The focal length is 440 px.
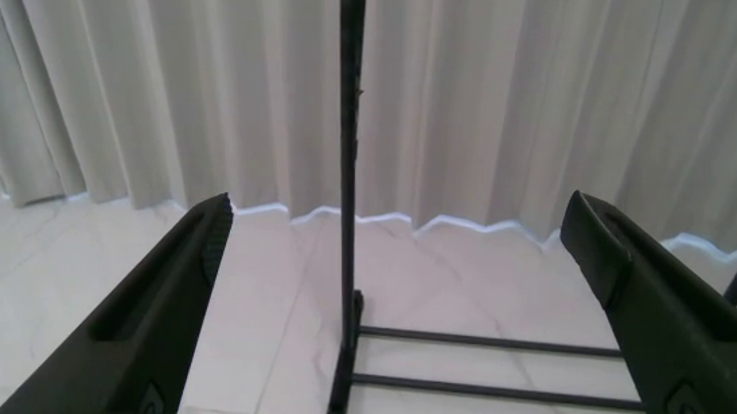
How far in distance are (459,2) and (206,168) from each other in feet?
3.08

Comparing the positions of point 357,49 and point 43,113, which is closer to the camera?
point 357,49

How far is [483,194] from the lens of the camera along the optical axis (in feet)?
4.70

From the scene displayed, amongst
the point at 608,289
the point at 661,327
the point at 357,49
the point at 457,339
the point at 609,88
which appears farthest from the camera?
the point at 609,88

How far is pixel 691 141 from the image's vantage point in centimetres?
128.5

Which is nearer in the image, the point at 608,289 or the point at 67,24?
the point at 608,289

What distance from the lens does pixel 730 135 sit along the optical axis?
1.28 m

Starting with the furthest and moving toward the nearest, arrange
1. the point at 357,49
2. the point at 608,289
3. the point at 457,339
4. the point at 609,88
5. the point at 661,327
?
the point at 609,88 → the point at 457,339 → the point at 357,49 → the point at 608,289 → the point at 661,327

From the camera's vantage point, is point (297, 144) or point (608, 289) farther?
point (297, 144)

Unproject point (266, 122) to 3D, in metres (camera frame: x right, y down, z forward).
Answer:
(-0.323, -0.266, 1.398)

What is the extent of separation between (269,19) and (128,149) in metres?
0.63

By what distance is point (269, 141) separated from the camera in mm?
1428

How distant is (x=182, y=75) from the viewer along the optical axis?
1.31 metres

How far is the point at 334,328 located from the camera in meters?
1.04

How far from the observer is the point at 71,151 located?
1446 mm

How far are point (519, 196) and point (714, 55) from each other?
0.63 m

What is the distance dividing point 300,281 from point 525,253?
704 mm

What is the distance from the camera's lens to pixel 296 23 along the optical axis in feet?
4.05

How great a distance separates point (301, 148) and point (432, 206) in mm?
467

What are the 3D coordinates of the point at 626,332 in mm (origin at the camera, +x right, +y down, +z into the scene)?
(96, 47, 162)

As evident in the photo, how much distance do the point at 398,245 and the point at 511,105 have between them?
0.54 meters

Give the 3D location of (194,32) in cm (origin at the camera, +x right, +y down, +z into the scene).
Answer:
(-50.5, -50.5, 127.2)

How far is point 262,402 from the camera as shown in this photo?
33.34 inches
